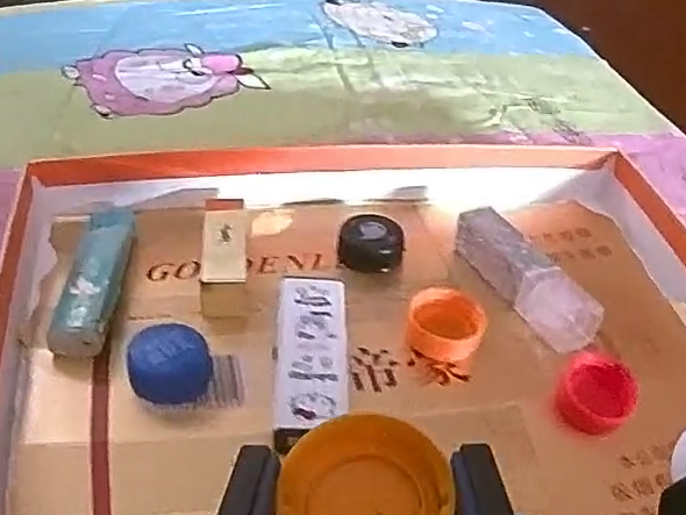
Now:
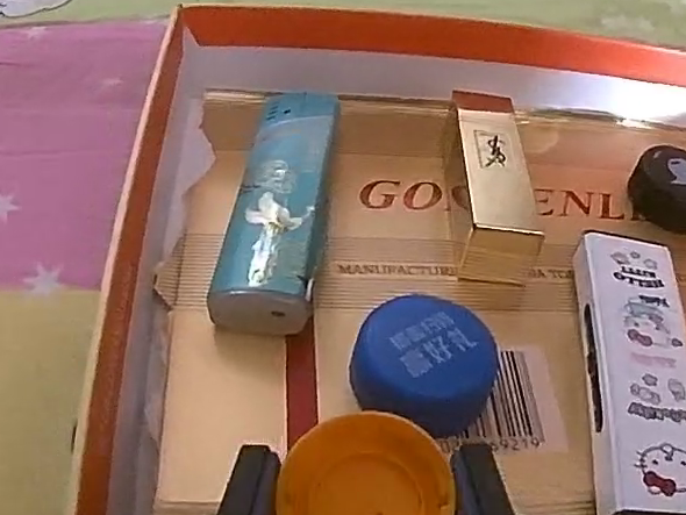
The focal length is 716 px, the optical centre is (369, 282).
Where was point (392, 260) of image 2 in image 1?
[163, 310]
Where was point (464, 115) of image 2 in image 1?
[209, 215]
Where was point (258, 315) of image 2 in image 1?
[76, 346]
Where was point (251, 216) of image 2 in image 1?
[72, 290]
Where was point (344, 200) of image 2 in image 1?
[135, 277]
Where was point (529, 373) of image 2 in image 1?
[241, 367]
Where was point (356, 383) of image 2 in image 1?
[128, 375]
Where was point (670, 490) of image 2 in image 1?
[311, 418]
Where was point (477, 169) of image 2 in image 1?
[210, 247]
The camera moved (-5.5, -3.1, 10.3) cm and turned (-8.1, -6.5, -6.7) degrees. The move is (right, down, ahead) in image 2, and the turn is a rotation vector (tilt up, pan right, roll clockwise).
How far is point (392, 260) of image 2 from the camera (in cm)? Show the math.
Same point in image 1: (163, 310)
Lens distortion: too large to triangulate
Depth by eye ≈ 17.7 cm
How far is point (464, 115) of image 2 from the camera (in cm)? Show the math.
Same point in image 1: (209, 215)
Lens distortion: small
With the camera's turn undone = (209, 215) rotated by (8.1, 6.5, 6.7) degrees = (304, 99)
Shift in x = 304 − 464 = -160 px
Pixels from centre = 304 − 369 = -65 px
Depth = (focal length × move right − pixels from centre × move ahead) ÷ shift = (716 × (-5.5) − (-65) × 10.3) ÷ (-160) = (-3938 − (-669.5)) ÷ (-160) = -3268.5 ÷ (-160) = 20.4 cm
